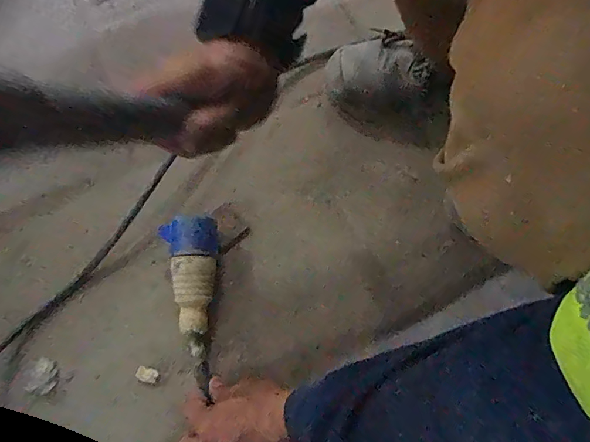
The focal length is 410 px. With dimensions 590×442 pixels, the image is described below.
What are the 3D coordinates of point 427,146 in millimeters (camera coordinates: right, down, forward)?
(156, -88, 485)

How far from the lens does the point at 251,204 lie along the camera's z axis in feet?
1.640

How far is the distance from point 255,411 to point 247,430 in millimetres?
17

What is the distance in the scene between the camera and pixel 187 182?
1.634 ft

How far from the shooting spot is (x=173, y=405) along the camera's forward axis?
1.410 ft

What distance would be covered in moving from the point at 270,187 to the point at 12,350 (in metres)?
0.331

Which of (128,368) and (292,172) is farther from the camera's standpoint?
(292,172)

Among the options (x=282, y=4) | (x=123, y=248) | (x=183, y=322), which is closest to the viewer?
(x=282, y=4)

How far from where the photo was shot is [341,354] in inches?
17.58

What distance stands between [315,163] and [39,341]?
1.209ft

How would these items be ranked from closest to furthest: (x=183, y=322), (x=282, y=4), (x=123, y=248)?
(x=282, y=4), (x=183, y=322), (x=123, y=248)

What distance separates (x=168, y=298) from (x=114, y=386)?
0.344ft

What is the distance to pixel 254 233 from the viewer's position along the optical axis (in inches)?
19.42

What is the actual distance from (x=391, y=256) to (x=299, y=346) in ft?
0.477

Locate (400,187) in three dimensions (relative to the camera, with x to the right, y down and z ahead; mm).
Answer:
(126, -40, 491)

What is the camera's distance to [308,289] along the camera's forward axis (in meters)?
0.482

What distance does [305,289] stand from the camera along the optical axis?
18.97 inches

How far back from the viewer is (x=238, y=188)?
0.501 meters

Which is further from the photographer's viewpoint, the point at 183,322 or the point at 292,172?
the point at 292,172

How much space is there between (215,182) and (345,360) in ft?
0.835

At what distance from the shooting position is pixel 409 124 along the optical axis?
491 millimetres

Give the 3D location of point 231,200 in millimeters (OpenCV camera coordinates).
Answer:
(-76, -25, 497)
